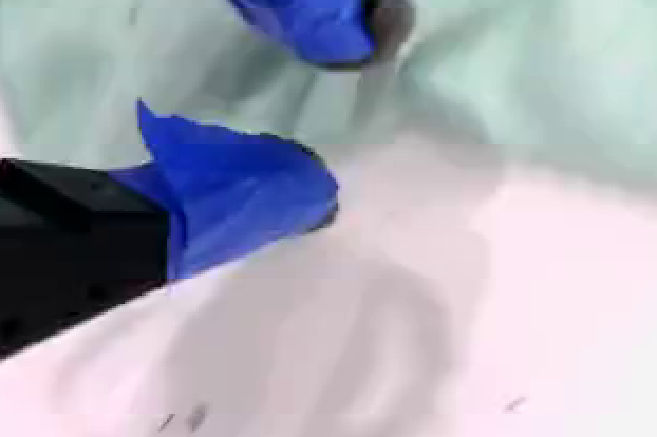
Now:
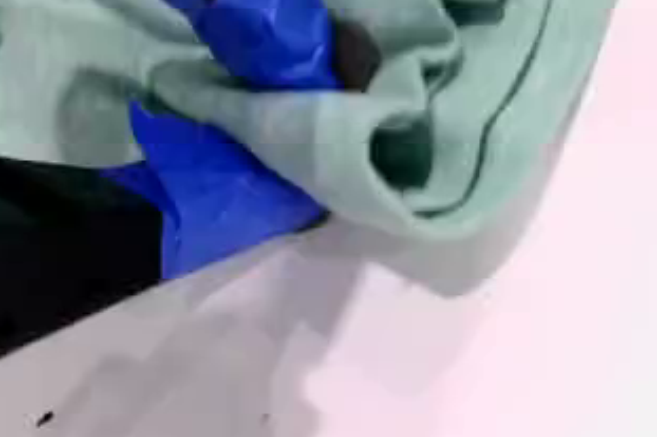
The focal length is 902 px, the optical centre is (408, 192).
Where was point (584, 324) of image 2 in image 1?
out of view
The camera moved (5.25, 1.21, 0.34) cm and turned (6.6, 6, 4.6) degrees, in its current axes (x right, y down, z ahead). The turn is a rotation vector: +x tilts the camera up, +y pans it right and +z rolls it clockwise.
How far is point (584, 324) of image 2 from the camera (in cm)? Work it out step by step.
In image 1: out of view, so can't triangulate
Depth ≈ 12.2 cm
